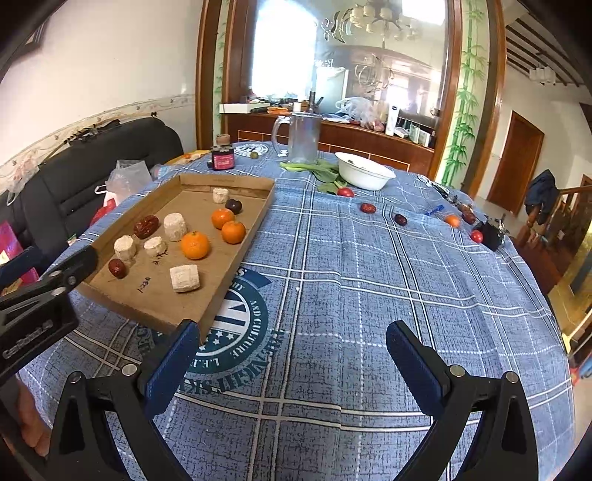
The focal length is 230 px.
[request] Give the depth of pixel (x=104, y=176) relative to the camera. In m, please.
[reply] 0.782 metres.
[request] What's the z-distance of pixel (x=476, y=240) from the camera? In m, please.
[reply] 0.363 metres.
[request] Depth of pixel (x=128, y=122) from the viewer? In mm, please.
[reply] 884 millimetres.
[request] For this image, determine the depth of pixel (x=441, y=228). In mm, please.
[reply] 390 millimetres.
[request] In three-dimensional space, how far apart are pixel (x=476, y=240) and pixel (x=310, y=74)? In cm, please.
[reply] 123.0 centimetres.
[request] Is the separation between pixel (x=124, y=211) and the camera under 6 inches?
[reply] No.
